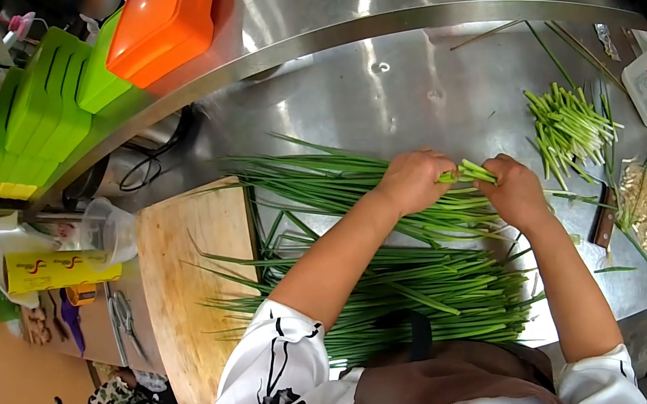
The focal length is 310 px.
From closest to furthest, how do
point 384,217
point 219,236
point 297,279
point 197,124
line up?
point 297,279
point 384,217
point 219,236
point 197,124

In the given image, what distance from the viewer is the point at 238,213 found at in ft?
1.863

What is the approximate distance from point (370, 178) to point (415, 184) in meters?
0.156

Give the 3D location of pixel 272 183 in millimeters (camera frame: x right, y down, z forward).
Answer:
(-94, -35, 565)

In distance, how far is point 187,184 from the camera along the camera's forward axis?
0.741 metres

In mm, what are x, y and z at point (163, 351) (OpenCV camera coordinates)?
(-402, 334, 607)

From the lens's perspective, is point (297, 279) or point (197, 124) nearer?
point (297, 279)

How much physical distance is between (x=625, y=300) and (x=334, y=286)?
568 mm

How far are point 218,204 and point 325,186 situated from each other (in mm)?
219

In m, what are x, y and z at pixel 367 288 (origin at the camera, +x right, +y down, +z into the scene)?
(0.069, 0.138, 0.479)

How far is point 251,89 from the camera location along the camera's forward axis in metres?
0.629

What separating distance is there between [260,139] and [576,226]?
62.5cm

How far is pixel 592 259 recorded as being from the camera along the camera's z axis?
391 millimetres

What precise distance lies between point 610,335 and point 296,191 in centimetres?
51.9

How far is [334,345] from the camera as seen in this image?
18.75 inches

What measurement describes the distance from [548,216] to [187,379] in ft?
2.500

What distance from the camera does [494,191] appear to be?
14.15 inches

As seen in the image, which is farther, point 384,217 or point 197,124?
point 197,124

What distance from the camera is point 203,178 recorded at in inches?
27.23

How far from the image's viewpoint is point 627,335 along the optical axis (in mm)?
888

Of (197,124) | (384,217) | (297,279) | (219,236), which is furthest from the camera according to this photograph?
(197,124)

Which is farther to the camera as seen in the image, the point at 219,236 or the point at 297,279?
the point at 219,236

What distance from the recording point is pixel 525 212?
1.017 ft
